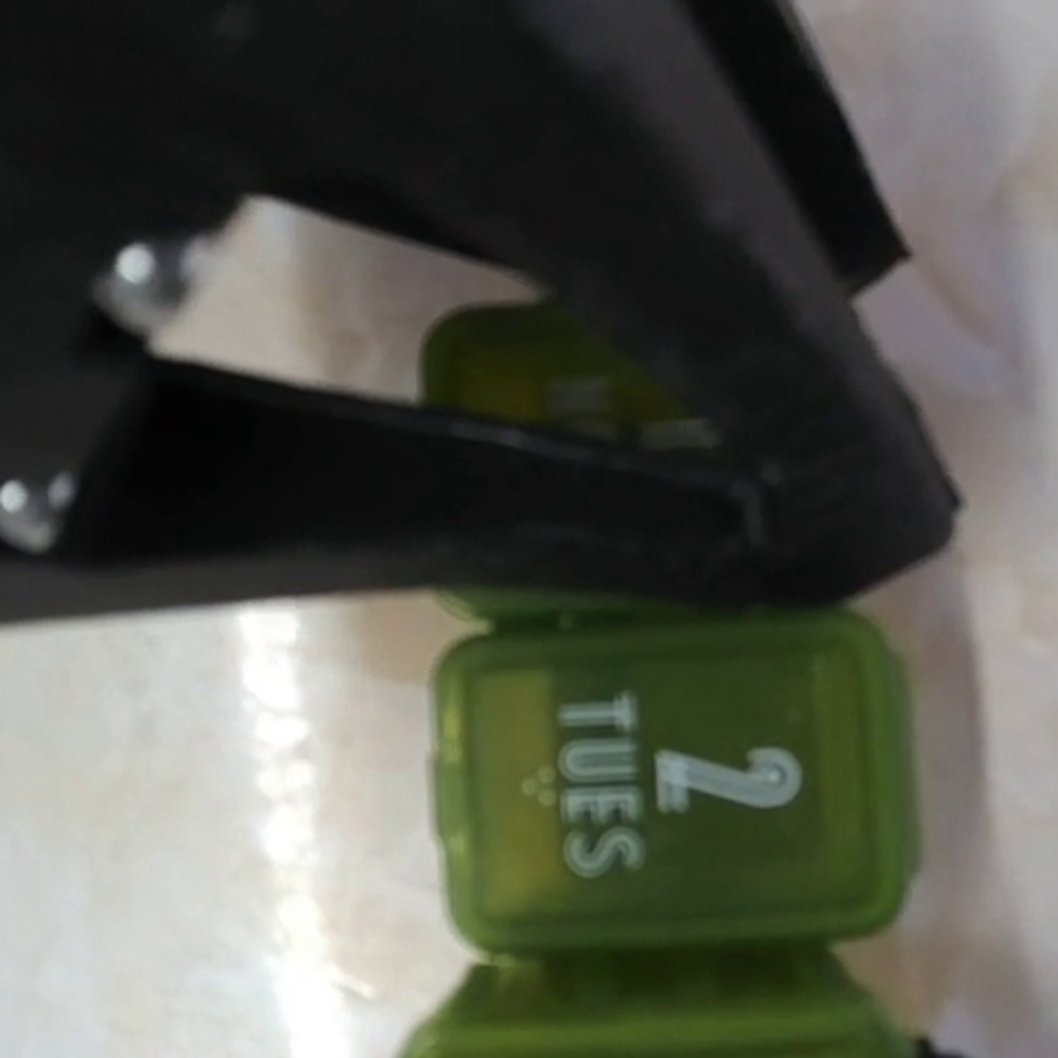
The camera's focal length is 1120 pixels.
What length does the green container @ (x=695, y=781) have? It's about 0.041 m long.
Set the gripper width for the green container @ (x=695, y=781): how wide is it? That'd be about 0.027 m.
